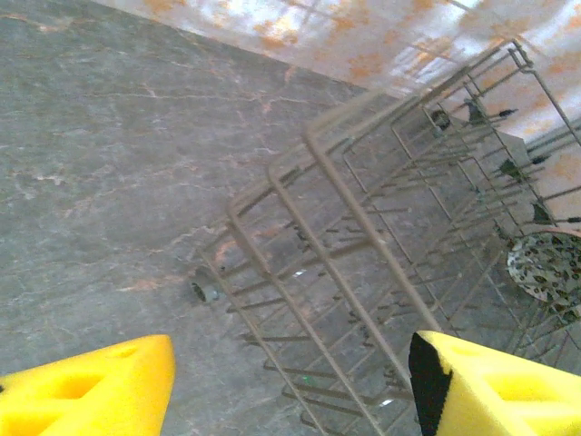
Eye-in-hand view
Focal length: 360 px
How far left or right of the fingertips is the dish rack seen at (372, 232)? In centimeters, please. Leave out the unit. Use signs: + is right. +3.3
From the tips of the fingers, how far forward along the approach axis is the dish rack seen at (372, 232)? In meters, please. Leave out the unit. 0.060
